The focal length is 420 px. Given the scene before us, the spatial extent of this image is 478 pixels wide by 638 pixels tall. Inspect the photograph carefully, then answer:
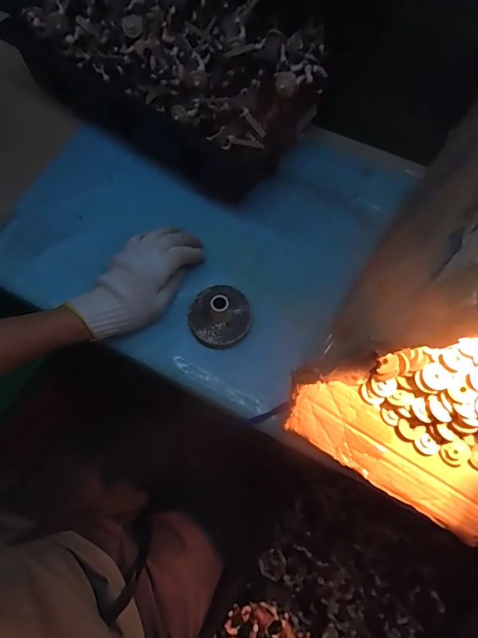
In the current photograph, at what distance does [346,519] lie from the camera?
2.166ft

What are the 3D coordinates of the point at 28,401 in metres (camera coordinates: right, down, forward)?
(-0.356, 0.138, 0.687)

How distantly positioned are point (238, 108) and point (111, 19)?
0.740 ft

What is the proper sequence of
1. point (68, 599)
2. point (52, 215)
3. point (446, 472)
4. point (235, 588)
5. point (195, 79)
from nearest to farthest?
point (68, 599) → point (446, 472) → point (195, 79) → point (52, 215) → point (235, 588)

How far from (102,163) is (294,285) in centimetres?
32.9

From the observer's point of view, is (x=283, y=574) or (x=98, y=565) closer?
(x=98, y=565)

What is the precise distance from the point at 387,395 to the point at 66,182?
514 millimetres

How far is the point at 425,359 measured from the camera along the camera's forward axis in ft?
1.50

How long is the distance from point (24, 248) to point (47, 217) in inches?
2.14

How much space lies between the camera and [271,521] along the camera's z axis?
670 millimetres

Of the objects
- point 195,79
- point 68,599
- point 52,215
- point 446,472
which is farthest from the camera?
point 52,215

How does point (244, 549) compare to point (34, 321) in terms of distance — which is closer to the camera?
point (34, 321)

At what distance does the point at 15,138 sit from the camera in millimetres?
623

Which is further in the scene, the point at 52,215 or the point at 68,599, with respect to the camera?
the point at 52,215

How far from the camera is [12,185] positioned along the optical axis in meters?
0.60

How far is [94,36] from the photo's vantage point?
1.816 feet

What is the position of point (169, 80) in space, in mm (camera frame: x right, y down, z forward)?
(-89, -304, 524)

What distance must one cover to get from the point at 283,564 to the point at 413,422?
12.34 inches

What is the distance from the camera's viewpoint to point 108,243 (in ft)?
1.85

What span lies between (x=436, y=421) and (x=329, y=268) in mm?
225

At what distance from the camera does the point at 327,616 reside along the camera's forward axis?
0.62 m

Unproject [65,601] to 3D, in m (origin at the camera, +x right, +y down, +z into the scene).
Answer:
(-0.168, 0.273, 0.397)

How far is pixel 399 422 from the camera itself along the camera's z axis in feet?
1.52
